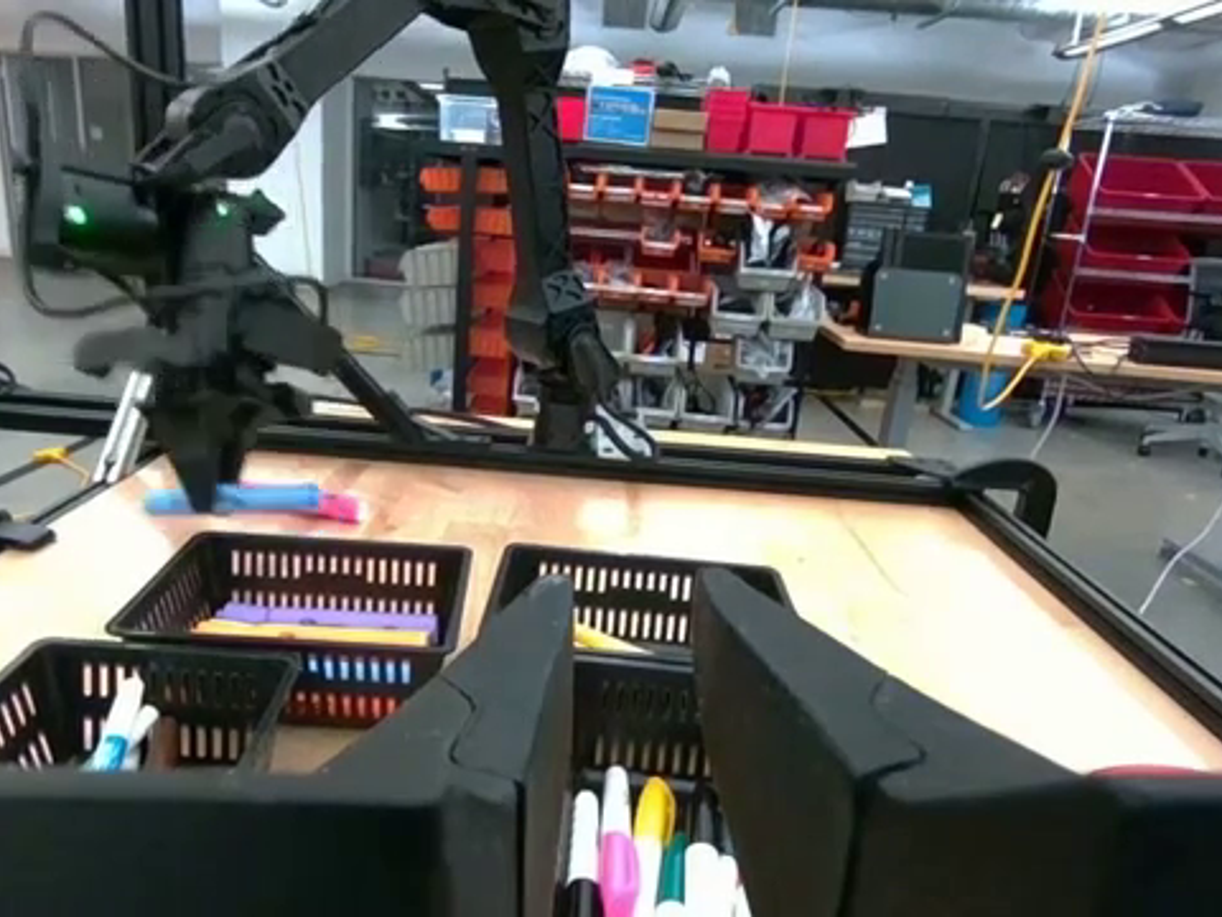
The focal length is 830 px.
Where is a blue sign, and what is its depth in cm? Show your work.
Pixel: (619, 103)
Opposite edges: (586, 115), (653, 115)
Size in the image = 653 − 586 = 67 px
Actual size ≈ 16.0 cm
Distance from the camera = focal length × actual size / size in the image = 830 × 16.0 / 67 = 198.2 cm
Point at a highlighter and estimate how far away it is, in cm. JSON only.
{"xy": [619, 862], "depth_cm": 29.8}
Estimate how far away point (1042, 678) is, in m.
0.469
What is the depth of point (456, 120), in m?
2.436
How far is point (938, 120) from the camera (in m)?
3.693
